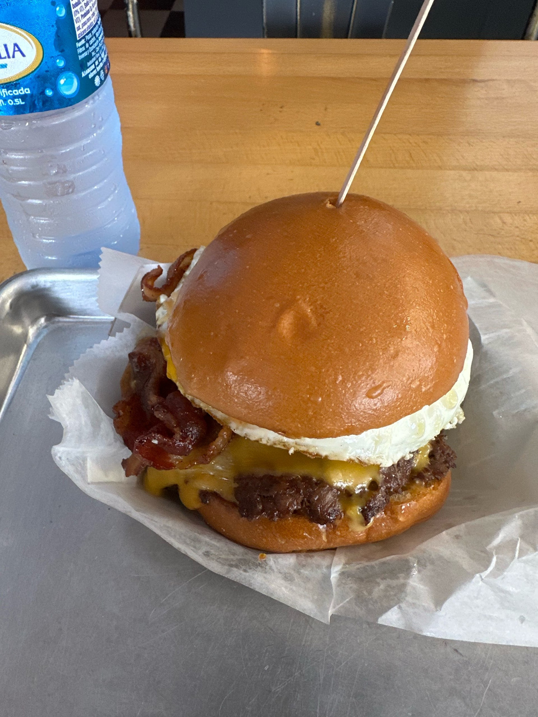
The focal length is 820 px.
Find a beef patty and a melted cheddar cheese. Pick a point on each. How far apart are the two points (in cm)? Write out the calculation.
Beef patty: at (329, 496), depth ≈ 30.6 cm
Melted cheddar cheese: at (274, 465), depth ≈ 31.5 cm
Offset in the image plane ≈ 2.3 cm
Depth offset = 31.5 - 30.6 = 0.9 cm
Straight-line distance = sqrt(offset in the image plane^2 + depth offset^2) = sqrt(2.3^2 + 0.9^2) = 2.5 cm
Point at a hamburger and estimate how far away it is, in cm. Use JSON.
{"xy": [300, 375], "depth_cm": 27.7}
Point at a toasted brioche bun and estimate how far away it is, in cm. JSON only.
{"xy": [320, 318], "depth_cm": 27.7}
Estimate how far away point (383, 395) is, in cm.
27.7
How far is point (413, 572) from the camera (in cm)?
30.8
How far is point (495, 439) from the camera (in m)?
0.356
